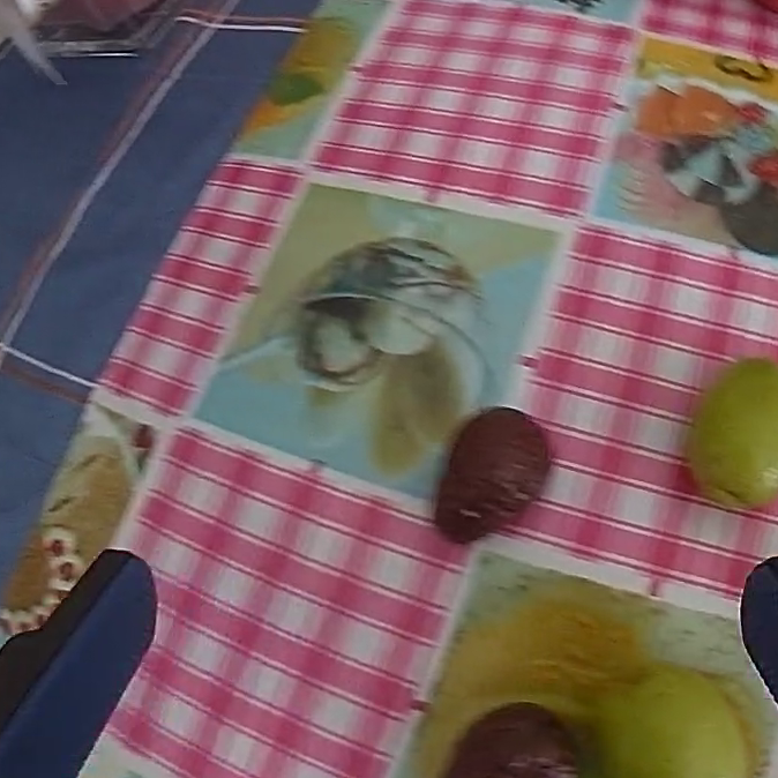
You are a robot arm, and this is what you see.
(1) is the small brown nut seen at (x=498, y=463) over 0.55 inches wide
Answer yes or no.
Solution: Yes.
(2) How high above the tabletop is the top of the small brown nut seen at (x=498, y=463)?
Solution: 1.1 inches.
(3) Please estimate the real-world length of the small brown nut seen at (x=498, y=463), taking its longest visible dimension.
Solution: 1.7 inches.
